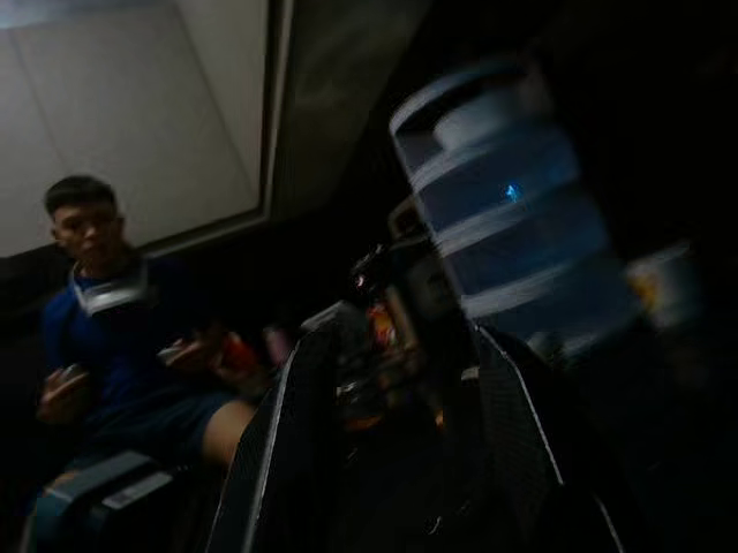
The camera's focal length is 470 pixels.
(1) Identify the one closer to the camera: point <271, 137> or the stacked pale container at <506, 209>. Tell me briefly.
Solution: The stacked pale container at <506, 209> is in front.
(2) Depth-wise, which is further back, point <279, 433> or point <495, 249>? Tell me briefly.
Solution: I think point <495, 249>.
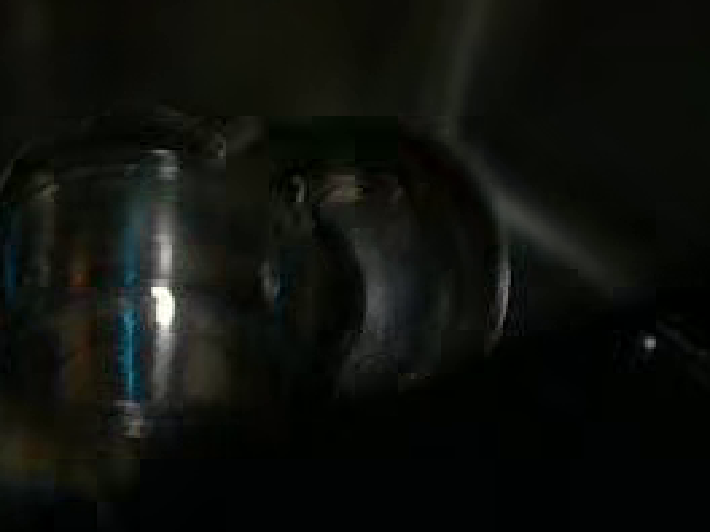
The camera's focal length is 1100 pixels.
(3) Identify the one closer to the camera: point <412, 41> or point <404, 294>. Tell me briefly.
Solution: Point <404, 294> is in front.
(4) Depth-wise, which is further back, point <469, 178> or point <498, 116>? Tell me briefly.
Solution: I think point <498, 116>.
